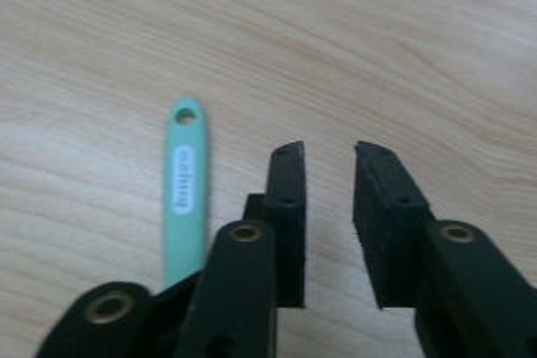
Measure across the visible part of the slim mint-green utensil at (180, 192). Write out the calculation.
Real size ≈ 1.5 cm
Opposite edges: (164, 192), (209, 192)
Size in pixels = 209 - 164 = 45 px
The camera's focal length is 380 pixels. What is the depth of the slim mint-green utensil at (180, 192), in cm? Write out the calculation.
Distance = focal length × real size / size in pixels = 380 × 1.5 / 45 = 12.7 cm
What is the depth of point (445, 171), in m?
0.146
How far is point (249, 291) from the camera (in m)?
0.056
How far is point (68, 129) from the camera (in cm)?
13.8
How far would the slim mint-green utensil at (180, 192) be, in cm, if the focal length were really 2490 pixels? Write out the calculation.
Distance = focal length × real size / size in pixels = 2490 × 1.5 / 45 = 83.0 cm
